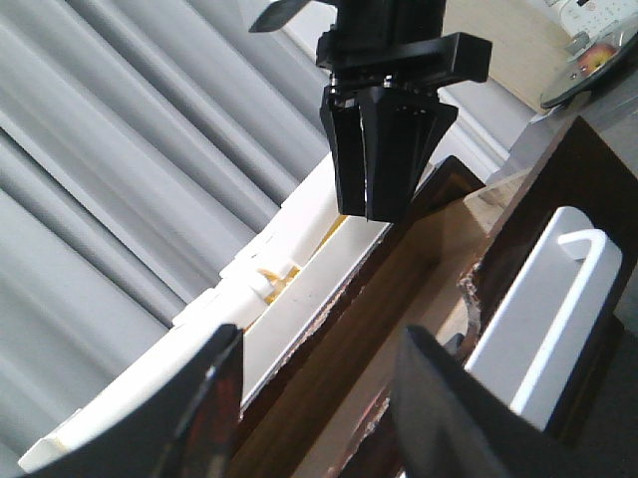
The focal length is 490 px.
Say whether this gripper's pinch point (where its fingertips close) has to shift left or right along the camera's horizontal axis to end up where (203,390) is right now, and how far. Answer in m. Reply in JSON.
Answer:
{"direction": "left", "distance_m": 0.019}

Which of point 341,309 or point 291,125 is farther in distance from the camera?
point 291,125

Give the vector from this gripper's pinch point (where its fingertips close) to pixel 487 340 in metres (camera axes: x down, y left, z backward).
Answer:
(0.021, -0.075, -0.104)

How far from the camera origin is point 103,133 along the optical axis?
2.759ft

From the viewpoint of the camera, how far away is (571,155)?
28.1 cm

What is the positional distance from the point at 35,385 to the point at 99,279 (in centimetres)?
16.7

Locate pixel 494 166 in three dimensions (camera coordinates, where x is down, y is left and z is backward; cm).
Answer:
(-11.9, -40.0, -112.5)

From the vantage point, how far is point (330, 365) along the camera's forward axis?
0.429 metres

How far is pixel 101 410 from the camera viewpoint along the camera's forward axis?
0.899 ft

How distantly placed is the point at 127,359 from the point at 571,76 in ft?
3.259

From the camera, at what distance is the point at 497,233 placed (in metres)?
0.248

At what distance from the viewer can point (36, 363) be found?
71.0cm

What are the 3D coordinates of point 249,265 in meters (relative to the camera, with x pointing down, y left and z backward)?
(0.035, 0.052, -0.367)

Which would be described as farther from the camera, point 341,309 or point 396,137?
point 341,309

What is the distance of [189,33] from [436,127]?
0.842 meters

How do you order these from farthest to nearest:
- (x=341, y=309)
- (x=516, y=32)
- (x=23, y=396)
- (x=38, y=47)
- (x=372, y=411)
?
(x=516, y=32)
(x=38, y=47)
(x=23, y=396)
(x=341, y=309)
(x=372, y=411)

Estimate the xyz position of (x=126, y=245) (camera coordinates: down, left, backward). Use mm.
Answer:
(43, 314, -802)

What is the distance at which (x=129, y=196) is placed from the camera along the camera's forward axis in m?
0.860

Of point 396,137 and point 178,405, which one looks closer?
point 178,405

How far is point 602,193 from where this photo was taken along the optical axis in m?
0.281

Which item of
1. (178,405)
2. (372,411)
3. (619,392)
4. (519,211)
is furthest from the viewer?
(619,392)

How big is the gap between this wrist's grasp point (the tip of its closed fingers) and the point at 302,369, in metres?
0.203

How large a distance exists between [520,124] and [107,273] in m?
0.968

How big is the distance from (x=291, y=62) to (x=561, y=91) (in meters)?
0.563

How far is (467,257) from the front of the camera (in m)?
0.439

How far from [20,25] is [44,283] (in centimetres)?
46.2

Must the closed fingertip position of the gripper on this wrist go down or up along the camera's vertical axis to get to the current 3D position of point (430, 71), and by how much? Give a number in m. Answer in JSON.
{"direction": "up", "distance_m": 0.105}
